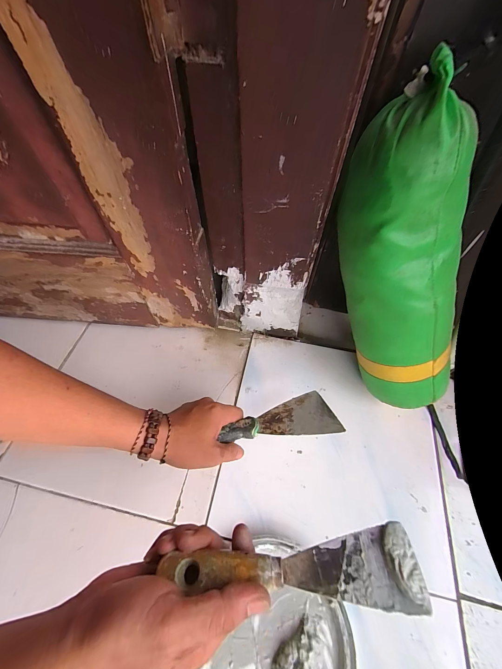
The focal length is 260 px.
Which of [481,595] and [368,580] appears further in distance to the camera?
[481,595]

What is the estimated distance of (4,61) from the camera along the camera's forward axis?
19.2 centimetres

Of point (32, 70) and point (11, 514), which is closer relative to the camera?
point (32, 70)

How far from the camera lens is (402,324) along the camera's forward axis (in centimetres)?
29.3

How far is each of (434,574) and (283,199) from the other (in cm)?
46.9

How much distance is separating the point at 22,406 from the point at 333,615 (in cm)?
38.2

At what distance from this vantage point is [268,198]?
27.6cm

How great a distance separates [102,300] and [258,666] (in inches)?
19.04

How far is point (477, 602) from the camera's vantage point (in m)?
0.331

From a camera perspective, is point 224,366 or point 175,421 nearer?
point 175,421

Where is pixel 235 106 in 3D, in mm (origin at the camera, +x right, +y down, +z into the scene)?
(-13, -189, 219)

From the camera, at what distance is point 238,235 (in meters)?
0.329

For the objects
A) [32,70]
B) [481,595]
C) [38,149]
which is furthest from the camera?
[481,595]

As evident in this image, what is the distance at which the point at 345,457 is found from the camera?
38.5cm

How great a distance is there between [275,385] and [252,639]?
288 millimetres

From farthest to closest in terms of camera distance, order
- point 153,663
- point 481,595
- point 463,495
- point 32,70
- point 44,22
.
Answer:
point 463,495 → point 481,595 → point 32,70 → point 44,22 → point 153,663

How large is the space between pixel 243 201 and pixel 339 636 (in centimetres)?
47.9

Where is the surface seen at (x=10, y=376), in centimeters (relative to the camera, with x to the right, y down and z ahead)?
(-19.5, 3.4, 21.5)

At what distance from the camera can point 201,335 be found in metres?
0.485

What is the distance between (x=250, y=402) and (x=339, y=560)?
246mm

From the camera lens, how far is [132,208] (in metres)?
0.273

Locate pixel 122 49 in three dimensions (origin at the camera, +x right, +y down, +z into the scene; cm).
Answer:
(-8.5, -18.7, 17.4)

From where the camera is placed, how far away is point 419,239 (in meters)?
0.244
